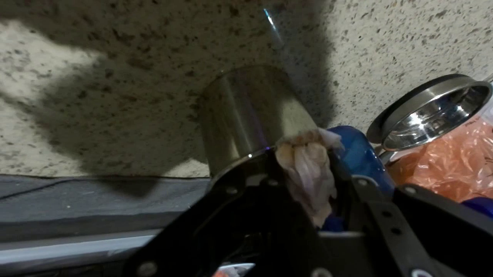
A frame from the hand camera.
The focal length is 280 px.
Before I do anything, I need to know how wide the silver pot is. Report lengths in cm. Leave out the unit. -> 7.6
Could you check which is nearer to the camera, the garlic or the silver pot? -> garlic
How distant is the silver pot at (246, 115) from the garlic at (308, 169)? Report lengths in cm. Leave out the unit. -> 5.8
